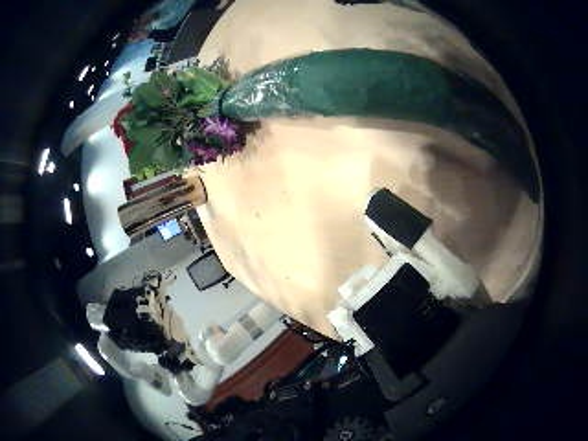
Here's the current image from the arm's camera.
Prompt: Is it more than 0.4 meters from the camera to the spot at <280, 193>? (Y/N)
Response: N

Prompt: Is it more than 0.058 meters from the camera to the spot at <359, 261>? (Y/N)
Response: Y

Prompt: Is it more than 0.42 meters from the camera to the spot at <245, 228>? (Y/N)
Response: N

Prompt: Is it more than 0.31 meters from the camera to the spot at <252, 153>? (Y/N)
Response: N

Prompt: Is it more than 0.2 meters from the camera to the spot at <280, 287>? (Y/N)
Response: Y

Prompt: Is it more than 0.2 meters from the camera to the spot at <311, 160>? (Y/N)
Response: N

